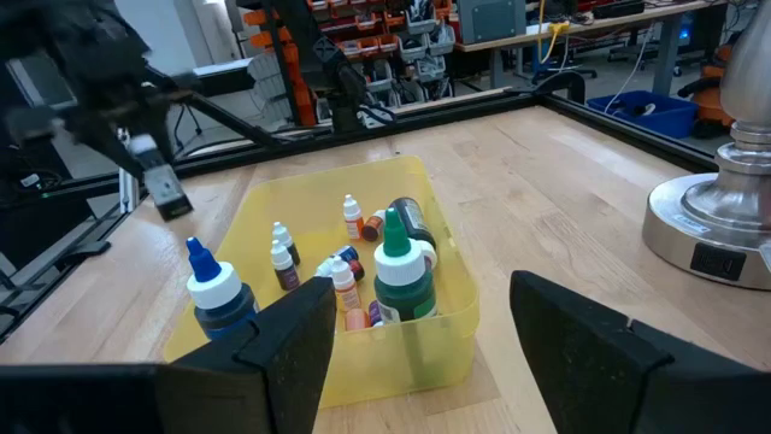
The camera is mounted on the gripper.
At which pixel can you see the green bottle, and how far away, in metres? (400,286), 0.192 metres
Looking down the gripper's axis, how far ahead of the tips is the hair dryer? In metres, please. I can't tell, because I don't see any hair dryer.
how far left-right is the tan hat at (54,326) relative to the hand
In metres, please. I can't see the tan hat here.
